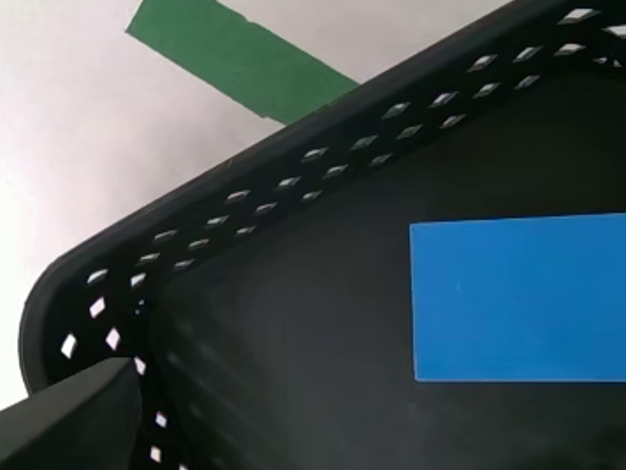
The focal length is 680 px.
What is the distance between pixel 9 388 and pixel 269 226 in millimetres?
122

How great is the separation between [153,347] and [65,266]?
6.2 cm

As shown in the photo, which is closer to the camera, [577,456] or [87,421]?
[87,421]

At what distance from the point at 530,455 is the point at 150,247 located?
0.422 feet

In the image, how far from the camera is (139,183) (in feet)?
0.798

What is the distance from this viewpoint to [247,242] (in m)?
0.227

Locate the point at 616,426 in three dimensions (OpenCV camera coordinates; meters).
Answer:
(0.089, 0.057, 0.196)

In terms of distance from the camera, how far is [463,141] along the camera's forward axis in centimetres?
20.9

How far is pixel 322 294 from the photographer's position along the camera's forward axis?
0.726 feet

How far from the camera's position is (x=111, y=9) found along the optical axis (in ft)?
0.815

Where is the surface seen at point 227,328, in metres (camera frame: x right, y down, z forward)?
(-0.029, 0.032, 0.230)

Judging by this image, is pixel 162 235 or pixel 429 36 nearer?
pixel 162 235

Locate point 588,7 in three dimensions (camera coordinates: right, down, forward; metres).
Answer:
(0.063, -0.052, 0.157)

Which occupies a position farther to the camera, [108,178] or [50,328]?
[108,178]

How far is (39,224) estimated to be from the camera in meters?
0.254

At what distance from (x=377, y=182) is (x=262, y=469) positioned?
0.336ft

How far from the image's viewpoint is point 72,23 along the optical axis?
0.252m

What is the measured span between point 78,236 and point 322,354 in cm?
10.1

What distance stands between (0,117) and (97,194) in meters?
0.051

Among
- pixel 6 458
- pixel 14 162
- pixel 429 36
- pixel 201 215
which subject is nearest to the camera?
pixel 6 458

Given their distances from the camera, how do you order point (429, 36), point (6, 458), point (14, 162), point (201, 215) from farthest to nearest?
point (14, 162) → point (429, 36) → point (201, 215) → point (6, 458)

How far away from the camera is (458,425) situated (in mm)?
209

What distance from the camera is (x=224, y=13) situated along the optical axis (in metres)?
0.237
